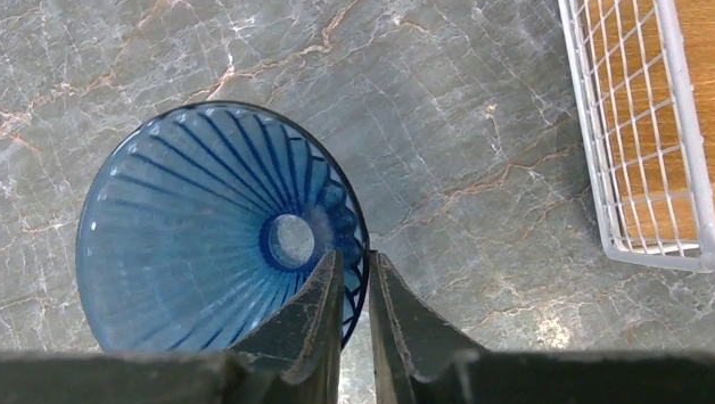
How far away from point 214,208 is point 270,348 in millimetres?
102

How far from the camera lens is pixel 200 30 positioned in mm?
240

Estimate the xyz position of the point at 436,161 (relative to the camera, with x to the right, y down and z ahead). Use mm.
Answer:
(35, -18, 215)

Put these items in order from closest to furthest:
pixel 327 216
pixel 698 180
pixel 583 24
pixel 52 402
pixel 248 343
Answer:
pixel 52 402 → pixel 248 343 → pixel 698 180 → pixel 327 216 → pixel 583 24

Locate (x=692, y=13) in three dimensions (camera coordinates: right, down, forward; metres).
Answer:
(0.130, -0.073, 0.187)

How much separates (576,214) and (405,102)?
0.285 ft

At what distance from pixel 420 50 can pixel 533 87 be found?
5.1 centimetres

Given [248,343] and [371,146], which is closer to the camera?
[248,343]

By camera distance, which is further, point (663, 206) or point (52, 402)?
point (663, 206)

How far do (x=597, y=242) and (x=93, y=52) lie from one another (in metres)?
0.26

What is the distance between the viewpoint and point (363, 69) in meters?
0.22

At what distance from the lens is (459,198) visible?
8.38 inches

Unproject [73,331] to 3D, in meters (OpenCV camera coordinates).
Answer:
(-0.143, 0.065, 0.247)

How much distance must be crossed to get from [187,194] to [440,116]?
112mm

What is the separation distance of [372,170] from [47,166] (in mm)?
171

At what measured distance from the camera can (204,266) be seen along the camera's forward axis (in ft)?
0.56

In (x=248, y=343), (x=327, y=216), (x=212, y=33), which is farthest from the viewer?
(x=212, y=33)

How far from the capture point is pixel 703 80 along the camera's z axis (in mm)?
184

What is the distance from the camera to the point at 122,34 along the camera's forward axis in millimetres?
248

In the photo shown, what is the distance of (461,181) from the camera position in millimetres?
213

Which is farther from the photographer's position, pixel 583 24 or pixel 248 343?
pixel 583 24

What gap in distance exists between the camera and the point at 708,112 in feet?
0.60

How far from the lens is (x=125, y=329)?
152mm
